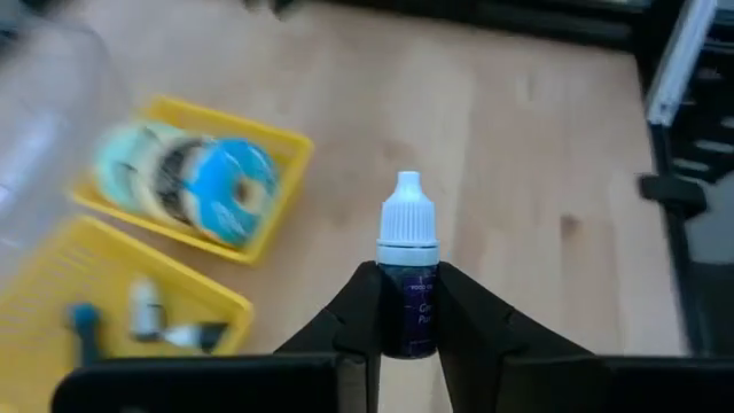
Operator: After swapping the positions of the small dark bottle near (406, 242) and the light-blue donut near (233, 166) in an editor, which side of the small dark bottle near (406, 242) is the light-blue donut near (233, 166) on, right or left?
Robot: Right.
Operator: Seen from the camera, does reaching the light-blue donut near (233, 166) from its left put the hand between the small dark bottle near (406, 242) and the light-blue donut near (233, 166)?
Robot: No.
